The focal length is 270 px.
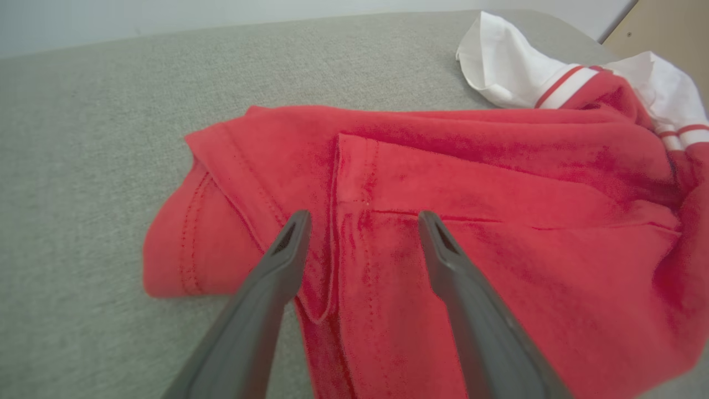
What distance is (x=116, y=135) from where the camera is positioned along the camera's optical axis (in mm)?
131

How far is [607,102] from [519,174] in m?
0.086

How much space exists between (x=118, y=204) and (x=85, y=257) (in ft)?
0.082

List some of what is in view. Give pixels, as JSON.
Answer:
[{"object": "red cloth", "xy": [388, 183]}]

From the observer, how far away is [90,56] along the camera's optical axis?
164 mm

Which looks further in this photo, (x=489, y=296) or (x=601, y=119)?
(x=601, y=119)

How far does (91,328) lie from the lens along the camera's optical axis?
3.42 inches

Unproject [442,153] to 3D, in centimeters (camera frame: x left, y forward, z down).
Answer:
(-4.4, 13.5, -3.0)

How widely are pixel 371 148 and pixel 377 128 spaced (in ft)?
0.037

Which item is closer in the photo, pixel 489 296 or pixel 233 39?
pixel 489 296

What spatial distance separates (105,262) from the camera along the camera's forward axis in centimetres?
9.8

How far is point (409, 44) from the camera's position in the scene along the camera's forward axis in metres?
0.265

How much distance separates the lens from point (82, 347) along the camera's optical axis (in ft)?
0.274

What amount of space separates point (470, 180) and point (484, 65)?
116mm

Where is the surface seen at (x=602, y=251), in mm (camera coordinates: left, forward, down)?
(-122, 128, 19)

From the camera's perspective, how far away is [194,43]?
0.194 m

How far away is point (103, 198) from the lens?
0.111 m

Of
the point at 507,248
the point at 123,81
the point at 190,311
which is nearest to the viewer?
the point at 190,311
